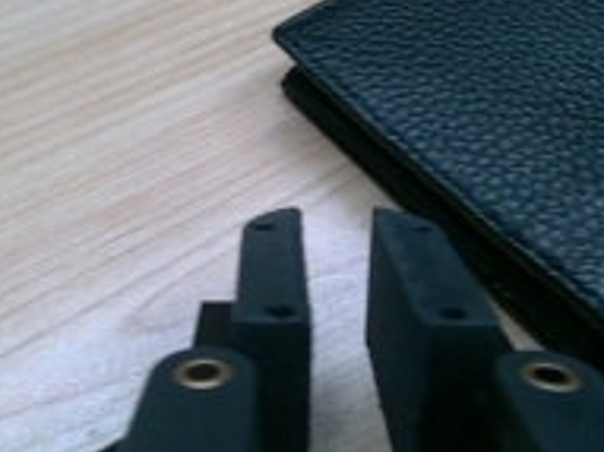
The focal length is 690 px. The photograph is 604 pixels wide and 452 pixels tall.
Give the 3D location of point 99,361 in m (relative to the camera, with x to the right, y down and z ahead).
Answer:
(-0.036, 0.024, 0.121)

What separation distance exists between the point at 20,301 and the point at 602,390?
10.3cm

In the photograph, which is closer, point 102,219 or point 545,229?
point 545,229

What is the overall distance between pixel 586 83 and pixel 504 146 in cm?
2.4

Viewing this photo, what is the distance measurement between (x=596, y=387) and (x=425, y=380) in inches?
0.66

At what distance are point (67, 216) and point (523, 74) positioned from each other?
0.10 metres

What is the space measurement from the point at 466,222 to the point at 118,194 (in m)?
0.07

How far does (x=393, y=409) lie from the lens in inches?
3.37

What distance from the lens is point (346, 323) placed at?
0.12m

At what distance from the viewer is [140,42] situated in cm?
16.8

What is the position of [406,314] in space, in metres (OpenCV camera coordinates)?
(0.012, 0.010, 0.080)

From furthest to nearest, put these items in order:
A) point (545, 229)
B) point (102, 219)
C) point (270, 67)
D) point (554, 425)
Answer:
point (270, 67), point (102, 219), point (545, 229), point (554, 425)

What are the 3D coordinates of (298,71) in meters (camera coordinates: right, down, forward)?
(-0.001, -0.034, 0.153)

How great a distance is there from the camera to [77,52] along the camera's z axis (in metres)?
0.17

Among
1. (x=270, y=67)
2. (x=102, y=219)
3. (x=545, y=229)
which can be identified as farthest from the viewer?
(x=270, y=67)

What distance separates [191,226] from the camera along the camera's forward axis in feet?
0.45

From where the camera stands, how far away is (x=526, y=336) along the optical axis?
0.364 feet

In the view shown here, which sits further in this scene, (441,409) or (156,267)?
(156,267)

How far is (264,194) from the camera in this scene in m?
0.14

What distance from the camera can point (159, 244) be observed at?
5.32 inches

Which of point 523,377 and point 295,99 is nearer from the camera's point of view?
point 523,377

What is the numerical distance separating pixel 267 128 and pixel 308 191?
0.02m

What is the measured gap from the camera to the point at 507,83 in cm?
13.8
